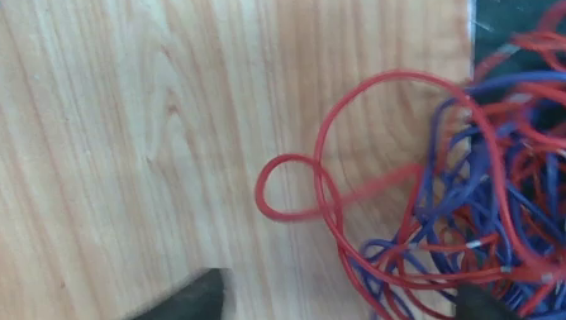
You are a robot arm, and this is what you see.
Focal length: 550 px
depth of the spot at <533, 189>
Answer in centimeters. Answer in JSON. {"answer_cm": 14.4}
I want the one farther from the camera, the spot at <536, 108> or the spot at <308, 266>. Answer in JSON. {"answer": "spot at <308, 266>"}
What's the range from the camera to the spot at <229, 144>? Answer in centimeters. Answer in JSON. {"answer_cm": 15.7}
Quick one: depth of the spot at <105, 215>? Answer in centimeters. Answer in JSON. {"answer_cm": 16.9}
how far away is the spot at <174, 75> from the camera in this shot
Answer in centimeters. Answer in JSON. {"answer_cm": 15.0}
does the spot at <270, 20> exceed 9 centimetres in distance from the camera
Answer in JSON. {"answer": true}
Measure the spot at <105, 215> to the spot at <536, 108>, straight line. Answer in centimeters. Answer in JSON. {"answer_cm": 12.6}
